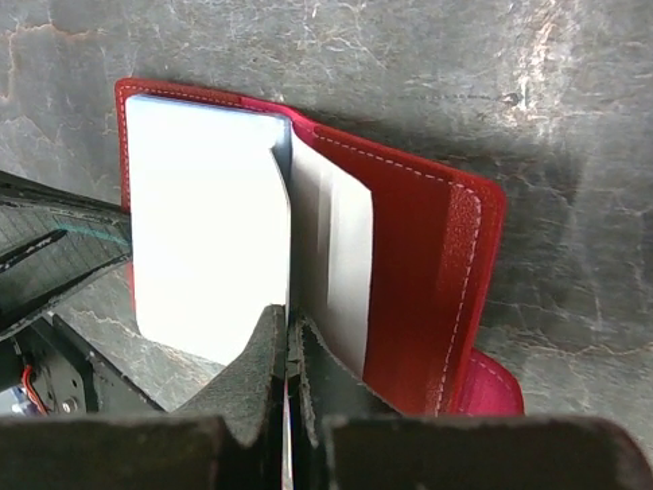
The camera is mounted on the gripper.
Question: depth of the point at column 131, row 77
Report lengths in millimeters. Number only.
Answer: 211

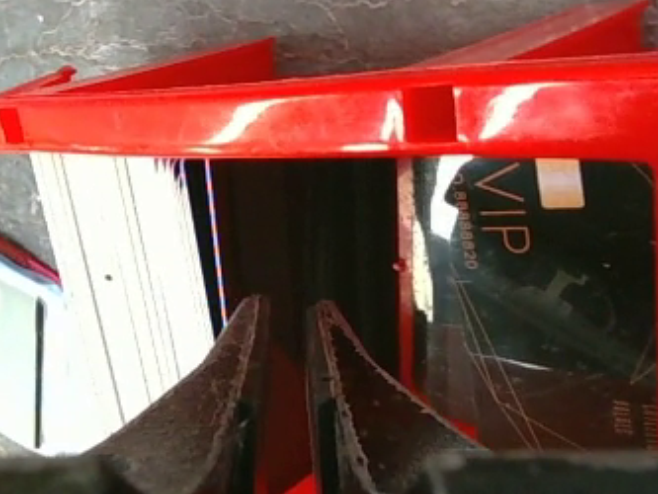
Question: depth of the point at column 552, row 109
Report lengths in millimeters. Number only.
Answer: 87

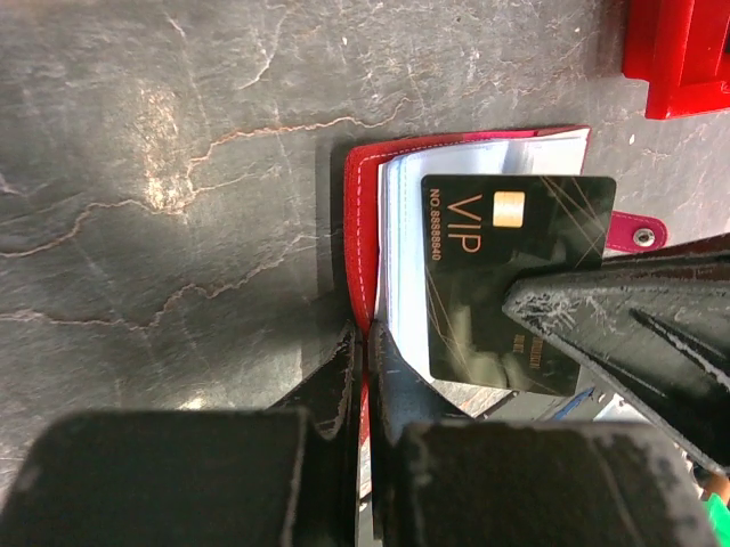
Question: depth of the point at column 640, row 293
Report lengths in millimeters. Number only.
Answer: 126

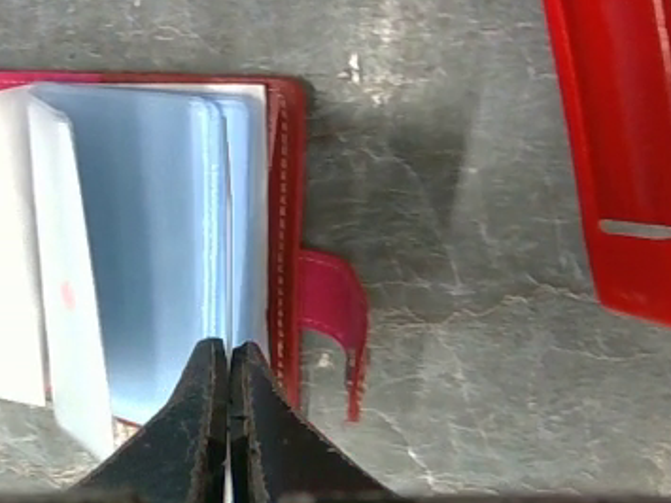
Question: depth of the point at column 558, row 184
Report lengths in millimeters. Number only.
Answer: 166

